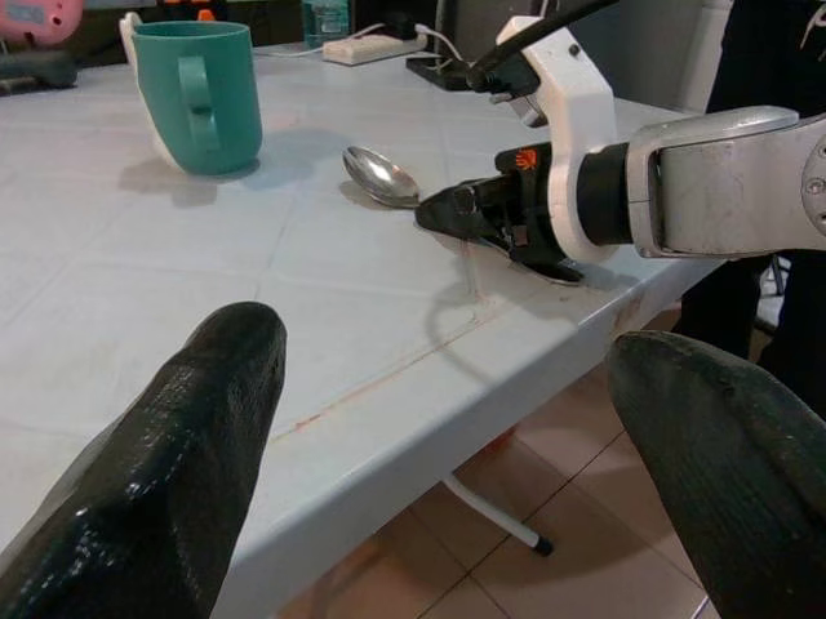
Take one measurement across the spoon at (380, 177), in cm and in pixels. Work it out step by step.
Physical span ≈ 2.6 cm
Endpoints: (370, 193), (391, 162)
Span in pixels = √((391 − 370)² + (193 − 162)²) = 37 px
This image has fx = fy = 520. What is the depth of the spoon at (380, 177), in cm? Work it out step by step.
Distance = focal length × physical span ÷ span in pixels = 520 × 2.6 ÷ 37 = 36.5 cm
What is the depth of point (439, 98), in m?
0.588
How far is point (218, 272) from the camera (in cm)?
27.4
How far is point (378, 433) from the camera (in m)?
0.193
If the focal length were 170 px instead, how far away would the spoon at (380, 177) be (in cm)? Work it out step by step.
Distance = focal length × physical span ÷ span in pixels = 170 × 2.6 ÷ 37 = 11.9 cm
